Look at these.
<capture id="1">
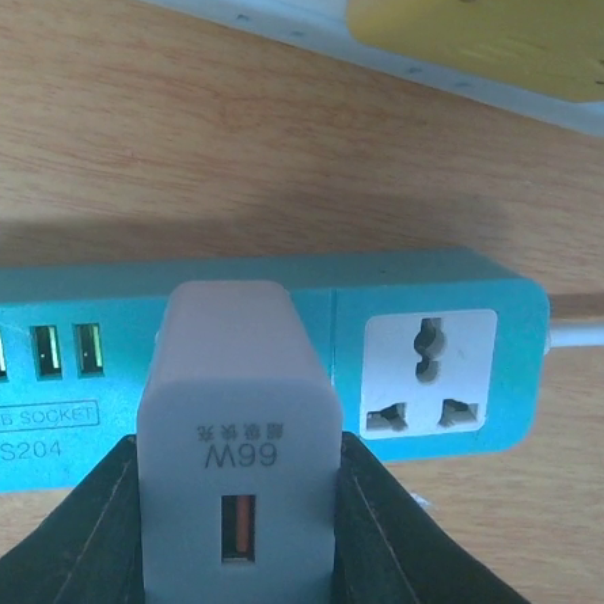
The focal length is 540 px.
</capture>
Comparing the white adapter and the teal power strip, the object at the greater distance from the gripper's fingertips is the teal power strip.
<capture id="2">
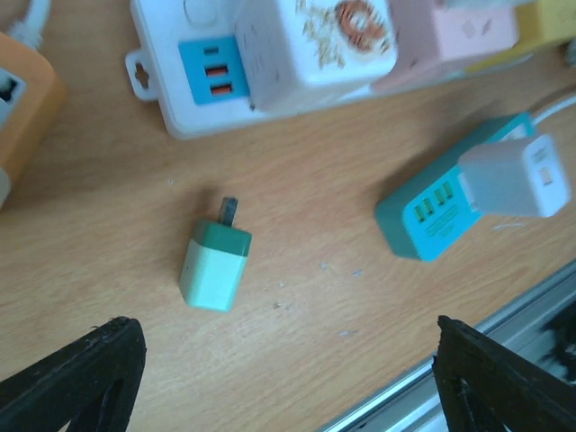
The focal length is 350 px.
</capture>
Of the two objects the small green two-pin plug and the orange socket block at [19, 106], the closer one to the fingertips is the small green two-pin plug.
